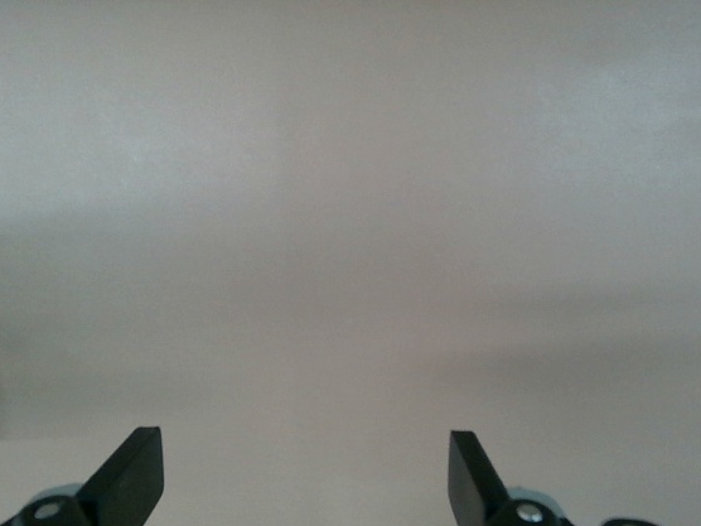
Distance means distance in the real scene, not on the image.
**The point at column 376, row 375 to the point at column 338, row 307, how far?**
0.095m.

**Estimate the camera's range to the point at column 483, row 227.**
0.563m.

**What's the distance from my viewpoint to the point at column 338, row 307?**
0.576m.

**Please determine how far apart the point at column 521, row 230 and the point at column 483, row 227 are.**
0.044m.

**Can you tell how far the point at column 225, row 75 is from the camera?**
0.544m.

